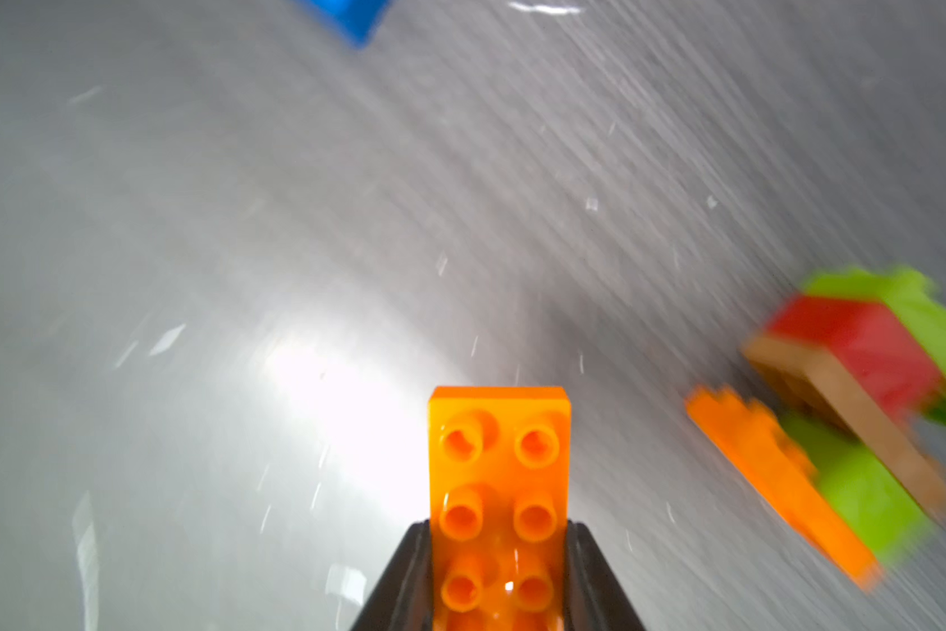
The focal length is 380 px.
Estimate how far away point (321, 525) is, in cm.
15.3
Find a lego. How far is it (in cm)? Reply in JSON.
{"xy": [497, 432], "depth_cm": 8.0}
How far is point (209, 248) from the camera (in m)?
0.14
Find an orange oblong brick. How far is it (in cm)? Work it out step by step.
Location: (744, 430)
Edge pixels: (768, 502), (810, 464)
Apparent size = √((810 − 768)² + (502 − 464)²) = 57 px
Real size ≈ 1.7 cm
Distance from the camera = focal length × real size ÷ apparent size = 380 × 1.7 ÷ 57 = 11.3 cm
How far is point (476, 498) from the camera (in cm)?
8.0
